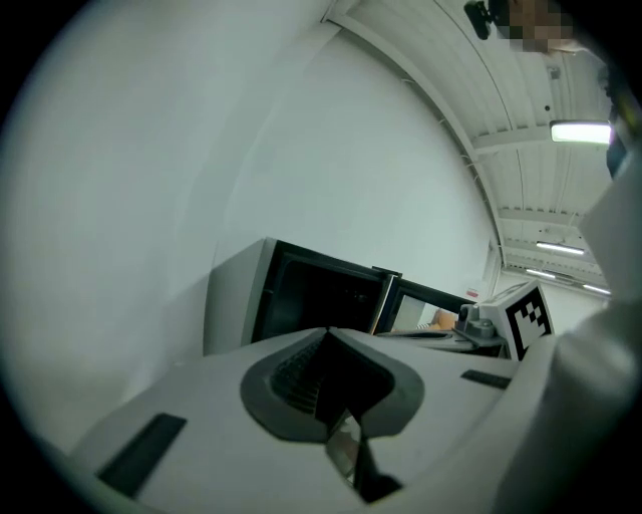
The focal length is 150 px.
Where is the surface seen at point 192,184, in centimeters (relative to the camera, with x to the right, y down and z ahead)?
(-47.1, -25.3, 40.9)

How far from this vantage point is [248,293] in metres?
0.627

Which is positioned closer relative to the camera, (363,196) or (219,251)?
(219,251)

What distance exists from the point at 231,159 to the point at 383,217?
2.718 ft

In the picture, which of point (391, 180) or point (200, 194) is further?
point (391, 180)

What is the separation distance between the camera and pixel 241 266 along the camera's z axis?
0.599 meters

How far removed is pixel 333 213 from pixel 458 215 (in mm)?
1622

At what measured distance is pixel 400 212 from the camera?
92.8 cm

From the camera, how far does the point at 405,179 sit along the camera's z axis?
90.9cm

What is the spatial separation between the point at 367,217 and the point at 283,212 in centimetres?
46.2

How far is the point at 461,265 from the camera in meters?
1.587

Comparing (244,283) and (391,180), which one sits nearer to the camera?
(244,283)

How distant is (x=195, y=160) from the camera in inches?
14.95

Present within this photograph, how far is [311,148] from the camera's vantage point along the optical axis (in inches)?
24.81

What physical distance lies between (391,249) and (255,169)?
0.885m

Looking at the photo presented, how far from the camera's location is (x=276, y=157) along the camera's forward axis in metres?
0.575

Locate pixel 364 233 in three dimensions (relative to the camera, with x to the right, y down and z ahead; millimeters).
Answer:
(226, -122, 830)

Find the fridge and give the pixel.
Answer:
(301,296)
